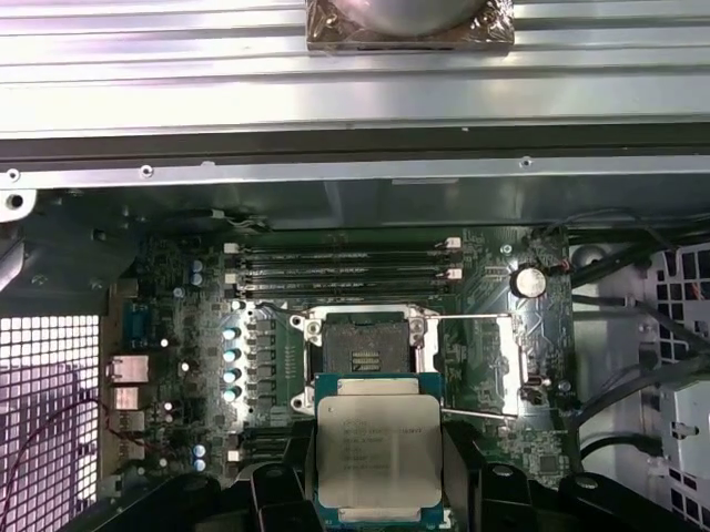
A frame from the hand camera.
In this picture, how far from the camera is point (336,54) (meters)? It's roughly 0.344 m from the lens.
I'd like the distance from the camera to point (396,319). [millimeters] 300 mm from the camera.
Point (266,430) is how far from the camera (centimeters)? The depth is 29.6 cm.
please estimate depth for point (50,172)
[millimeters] 161 mm, roughly.
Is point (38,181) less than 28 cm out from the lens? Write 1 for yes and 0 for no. 1
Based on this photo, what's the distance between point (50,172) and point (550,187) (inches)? roughly 8.5 in
